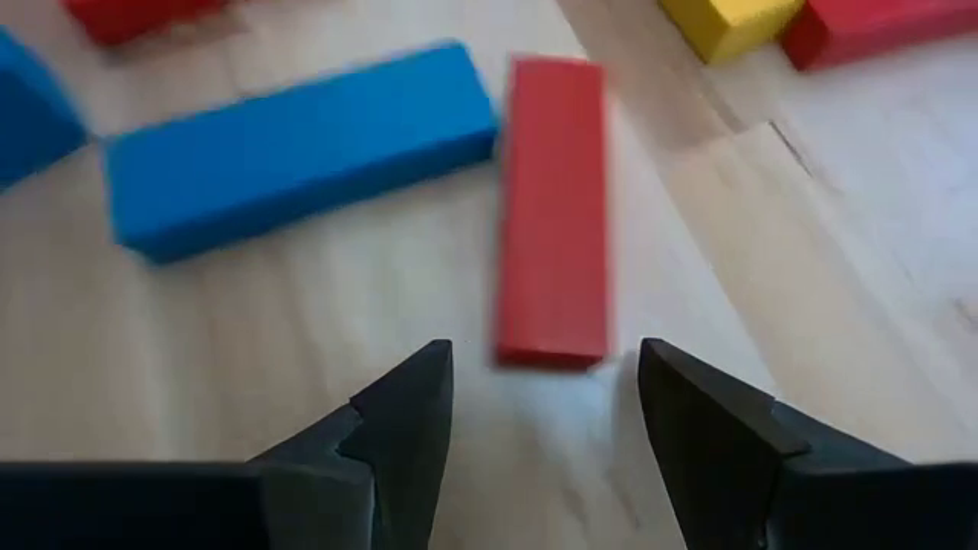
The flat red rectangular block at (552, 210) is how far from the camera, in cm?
11.3
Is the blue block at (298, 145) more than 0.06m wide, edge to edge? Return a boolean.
false
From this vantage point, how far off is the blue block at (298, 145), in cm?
11.7
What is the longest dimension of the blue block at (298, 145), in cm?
9.1
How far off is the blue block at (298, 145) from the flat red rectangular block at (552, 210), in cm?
6.2
